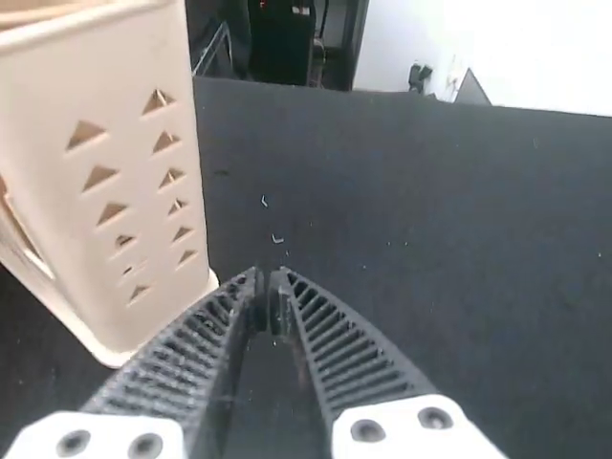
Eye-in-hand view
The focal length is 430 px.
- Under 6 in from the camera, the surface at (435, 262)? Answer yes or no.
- no
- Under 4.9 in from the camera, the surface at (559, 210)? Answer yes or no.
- no
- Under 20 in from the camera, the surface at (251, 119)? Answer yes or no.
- yes
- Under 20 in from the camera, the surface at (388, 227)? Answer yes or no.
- yes
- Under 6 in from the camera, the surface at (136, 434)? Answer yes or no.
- yes
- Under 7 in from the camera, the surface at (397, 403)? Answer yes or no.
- yes
